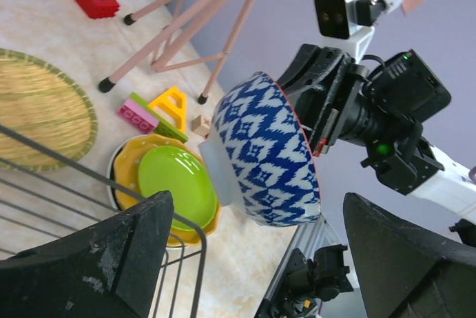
Is the gap between the gripper fingertips and the rack at (x=12, y=206) at most 800 millimeters, measured in a straight line? (Y/N)
Y.
in this photo, which way does the rack at (x=12, y=206) have to slide to end up at the green plate at (x=172, y=171): right or left?
Right.
i'm wondering: would 440 millimeters forward leave the fingertips short of the green plate at (x=172, y=171)? (Y/N)
N.
